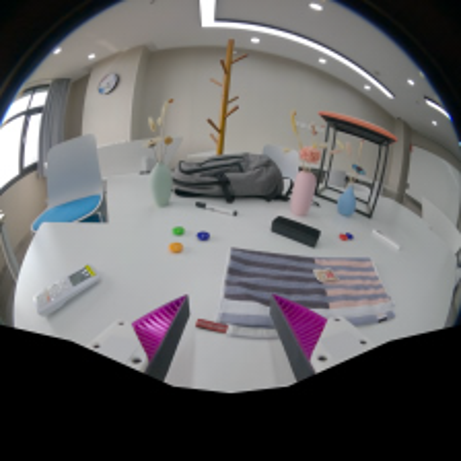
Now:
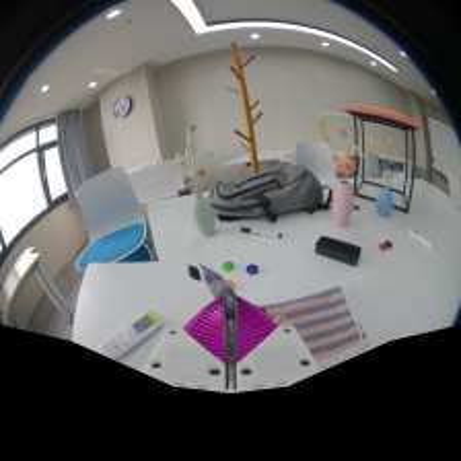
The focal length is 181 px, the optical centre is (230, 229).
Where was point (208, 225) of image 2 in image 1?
[164, 195]
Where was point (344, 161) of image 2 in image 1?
[310, 149]
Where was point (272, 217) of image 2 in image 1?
[230, 198]
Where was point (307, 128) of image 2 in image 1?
[278, 136]
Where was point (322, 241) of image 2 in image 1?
[279, 220]
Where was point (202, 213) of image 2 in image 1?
[160, 180]
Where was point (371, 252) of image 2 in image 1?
[330, 239]
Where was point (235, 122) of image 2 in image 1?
[209, 118]
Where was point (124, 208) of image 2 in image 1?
[85, 177]
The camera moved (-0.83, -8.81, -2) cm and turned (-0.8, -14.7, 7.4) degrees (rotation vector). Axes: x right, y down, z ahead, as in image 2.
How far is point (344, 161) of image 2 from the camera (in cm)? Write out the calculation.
In image 1: (310, 149)
Lens distortion: too large to triangulate
Depth ≈ 41.0 cm
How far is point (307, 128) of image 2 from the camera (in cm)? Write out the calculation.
In image 1: (278, 136)
Lens distortion: too large to triangulate
Depth ≈ 225.0 cm
